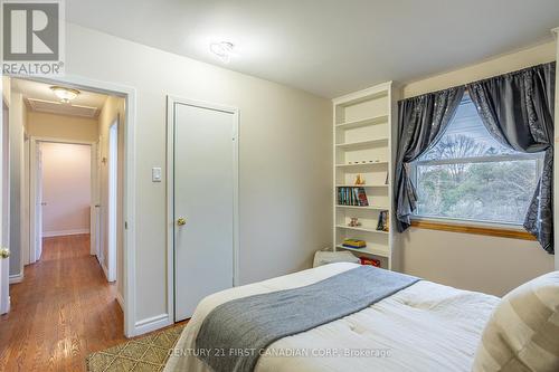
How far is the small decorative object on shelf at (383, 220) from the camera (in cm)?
330.3
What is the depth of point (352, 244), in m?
3.526
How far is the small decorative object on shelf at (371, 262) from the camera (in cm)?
341.3
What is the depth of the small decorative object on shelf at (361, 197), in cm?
349.9
